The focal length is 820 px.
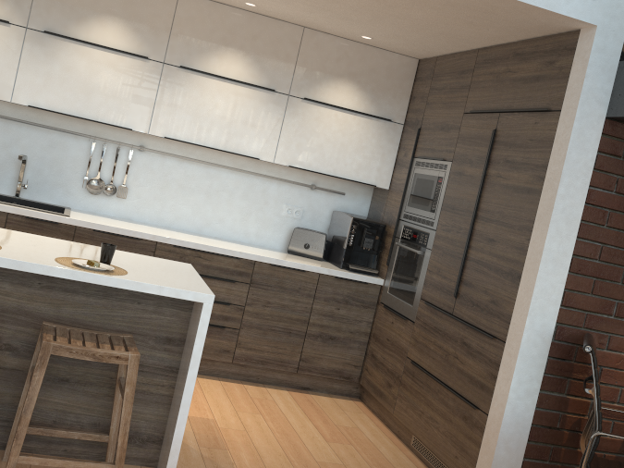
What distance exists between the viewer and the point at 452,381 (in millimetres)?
4423

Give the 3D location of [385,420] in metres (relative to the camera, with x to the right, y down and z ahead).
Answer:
(0.46, 1.18, 5.24)

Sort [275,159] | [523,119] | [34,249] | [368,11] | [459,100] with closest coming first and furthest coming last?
[34,249]
[523,119]
[368,11]
[459,100]
[275,159]

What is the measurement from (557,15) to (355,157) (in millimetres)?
2194

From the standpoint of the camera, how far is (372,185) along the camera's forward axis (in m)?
5.76

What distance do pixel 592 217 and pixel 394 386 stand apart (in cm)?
179

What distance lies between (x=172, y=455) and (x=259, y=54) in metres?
2.90

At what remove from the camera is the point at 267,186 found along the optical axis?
5899mm

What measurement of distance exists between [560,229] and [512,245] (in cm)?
31

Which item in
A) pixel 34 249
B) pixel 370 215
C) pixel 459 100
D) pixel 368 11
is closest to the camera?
pixel 34 249

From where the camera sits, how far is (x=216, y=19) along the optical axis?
534cm

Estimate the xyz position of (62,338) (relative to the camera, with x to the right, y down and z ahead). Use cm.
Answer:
(-97, 41, 320)

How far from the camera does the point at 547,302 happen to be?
12.7 ft

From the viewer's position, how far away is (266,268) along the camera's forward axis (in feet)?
17.6

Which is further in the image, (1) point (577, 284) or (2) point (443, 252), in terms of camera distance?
(2) point (443, 252)

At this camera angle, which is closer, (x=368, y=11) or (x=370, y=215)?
(x=368, y=11)

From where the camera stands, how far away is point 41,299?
11.4 feet

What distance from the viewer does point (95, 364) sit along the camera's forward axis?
357cm

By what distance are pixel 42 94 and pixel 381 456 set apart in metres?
3.00

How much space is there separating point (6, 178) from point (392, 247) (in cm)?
261

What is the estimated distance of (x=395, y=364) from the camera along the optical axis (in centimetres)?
516

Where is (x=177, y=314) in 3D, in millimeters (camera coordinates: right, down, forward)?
(-597, 353, 3638)

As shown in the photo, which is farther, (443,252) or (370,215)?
(370,215)
